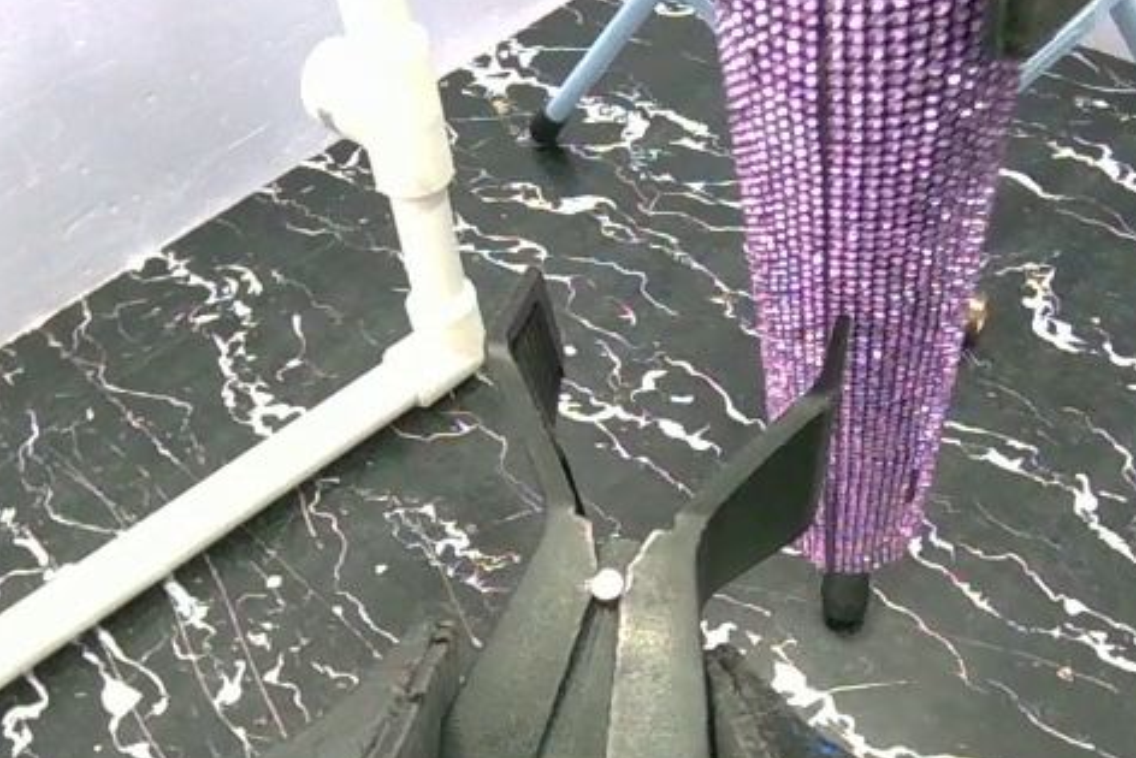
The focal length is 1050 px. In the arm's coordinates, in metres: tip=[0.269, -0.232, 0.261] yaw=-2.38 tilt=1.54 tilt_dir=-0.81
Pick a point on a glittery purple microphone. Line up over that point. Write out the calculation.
Glittery purple microphone: at (872, 90)
Going straight down, the gripper lands at: (578, 655)
Gap right in the picture ≈ 0.042 m
Gap up in the picture ≈ 0.043 m
Picture right, in the arm's axes = (cos(yaw), sin(yaw)) = (cos(-2.38), sin(-2.38)) = (-0.724, -0.690)
Picture up, in the arm's axes = (-sin(yaw), cos(yaw)) = (0.690, -0.724)
Move = gap right · picture right + gap up · picture up = 0.042 · (-0.724, -0.690) + 0.043 · (0.690, -0.724) = (-0.001, -0.060) m
Goal = tip + move = (0.269, -0.232) + (-0.001, -0.060) = (0.268, -0.292) m
Distance to move = √((-0.001)² + (-0.060)²) = 0.060 m
Lined up already (within 0.02 m)? 0.060 ≥ 0.02, so no
